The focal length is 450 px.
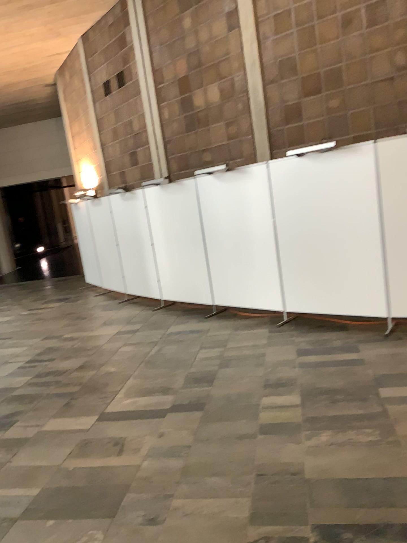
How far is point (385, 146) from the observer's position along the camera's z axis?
4.42 m

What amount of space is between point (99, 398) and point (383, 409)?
243 centimetres

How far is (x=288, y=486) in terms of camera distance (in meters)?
2.55

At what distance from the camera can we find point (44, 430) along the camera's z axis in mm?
3666

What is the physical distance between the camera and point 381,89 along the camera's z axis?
464 cm

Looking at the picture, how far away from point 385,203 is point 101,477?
3.55m

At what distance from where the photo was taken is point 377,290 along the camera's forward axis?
187 inches

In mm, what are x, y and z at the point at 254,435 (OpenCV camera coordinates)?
(360, 1175, 3129)

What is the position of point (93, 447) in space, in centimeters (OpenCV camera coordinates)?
(-80, 132, 328)

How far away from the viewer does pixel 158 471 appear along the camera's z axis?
2.88 metres

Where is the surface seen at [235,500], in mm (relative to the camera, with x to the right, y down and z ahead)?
(182, 1306, 2504)

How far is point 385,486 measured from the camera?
2.42 metres

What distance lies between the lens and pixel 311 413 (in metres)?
3.29

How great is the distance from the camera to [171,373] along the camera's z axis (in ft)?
14.7

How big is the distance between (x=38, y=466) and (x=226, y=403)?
1.47 m

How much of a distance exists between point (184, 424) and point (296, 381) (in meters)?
1.06
